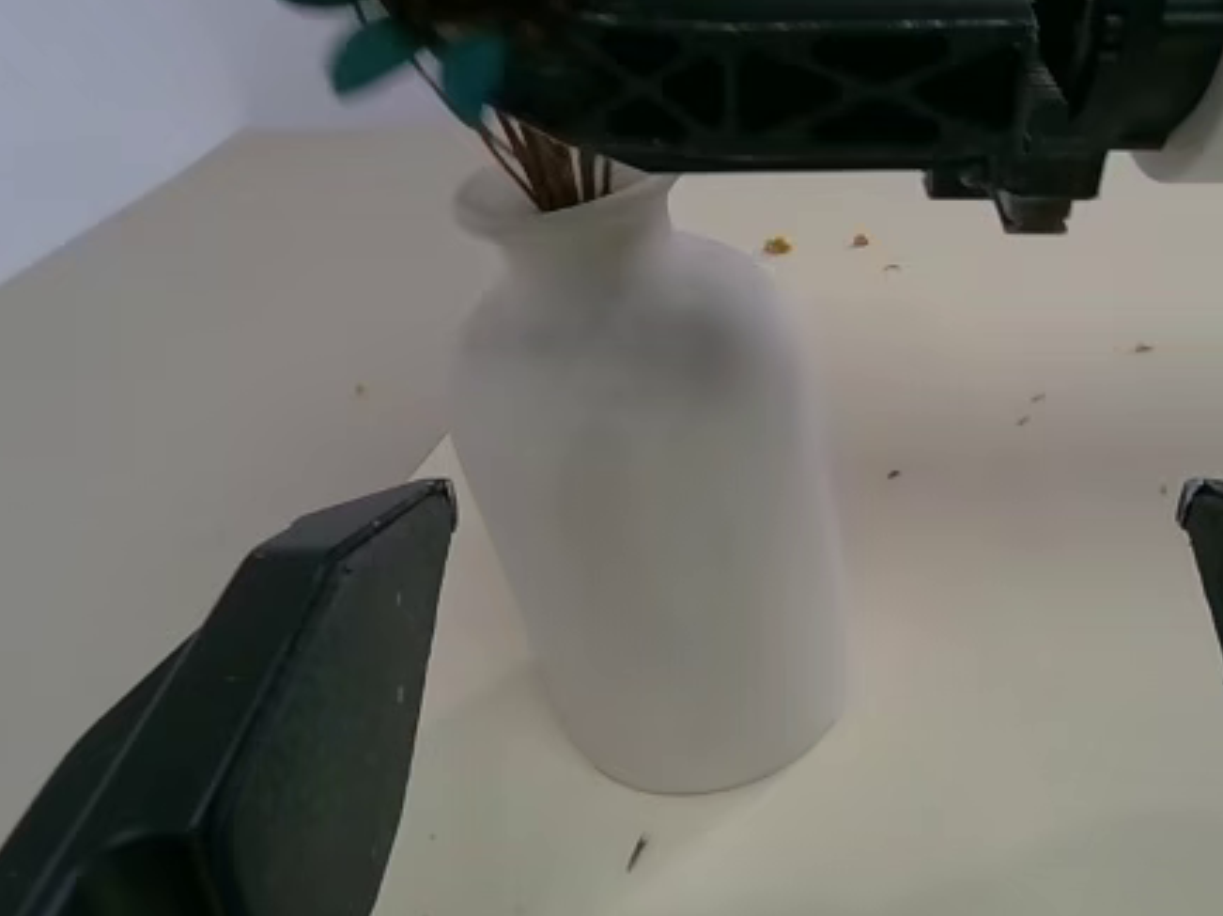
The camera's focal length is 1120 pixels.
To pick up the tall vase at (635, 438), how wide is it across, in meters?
0.075m

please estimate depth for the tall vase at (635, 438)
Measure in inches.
8.3in

